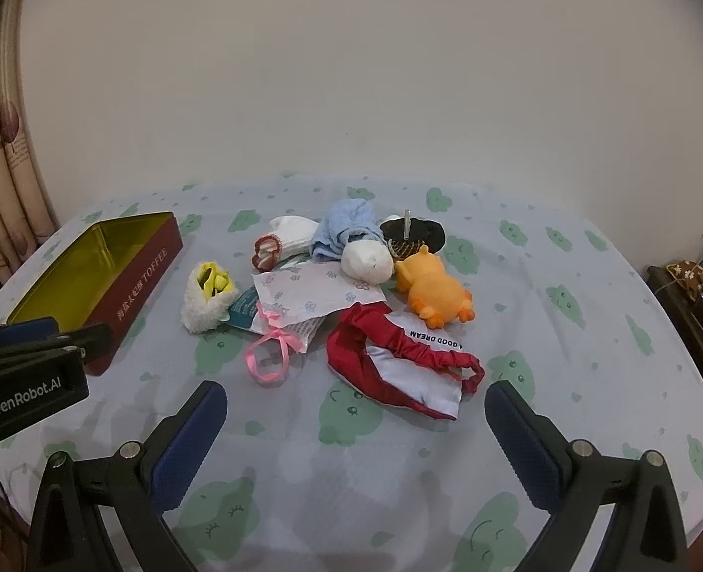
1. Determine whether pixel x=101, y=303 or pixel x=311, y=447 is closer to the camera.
Pixel x=311, y=447
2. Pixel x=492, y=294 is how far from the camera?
30.3 centimeters
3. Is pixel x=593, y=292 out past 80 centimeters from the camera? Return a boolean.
False
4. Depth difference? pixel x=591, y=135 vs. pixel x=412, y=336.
17.4 centimeters
